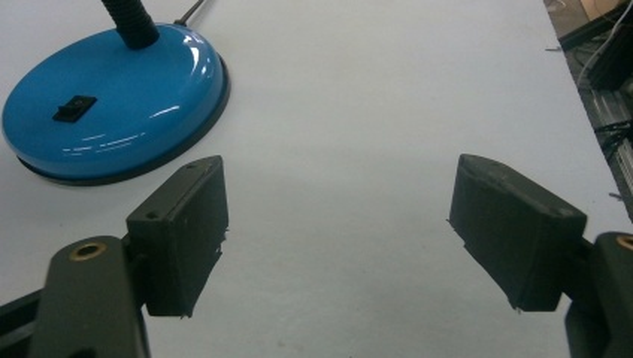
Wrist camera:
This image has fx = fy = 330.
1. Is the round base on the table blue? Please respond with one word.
Yes
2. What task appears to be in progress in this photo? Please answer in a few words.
No clear task; the gripper is open
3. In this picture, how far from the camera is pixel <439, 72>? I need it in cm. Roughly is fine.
22 cm
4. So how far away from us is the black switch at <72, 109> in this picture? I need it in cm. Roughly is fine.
18 cm
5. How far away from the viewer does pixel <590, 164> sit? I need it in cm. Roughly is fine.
17 cm
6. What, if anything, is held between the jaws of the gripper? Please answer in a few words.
Nothing
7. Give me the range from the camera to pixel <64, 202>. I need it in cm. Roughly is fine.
18 cm
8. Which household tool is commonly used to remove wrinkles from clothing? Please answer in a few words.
A clothes iron
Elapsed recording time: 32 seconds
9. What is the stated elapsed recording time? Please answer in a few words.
32 seconds
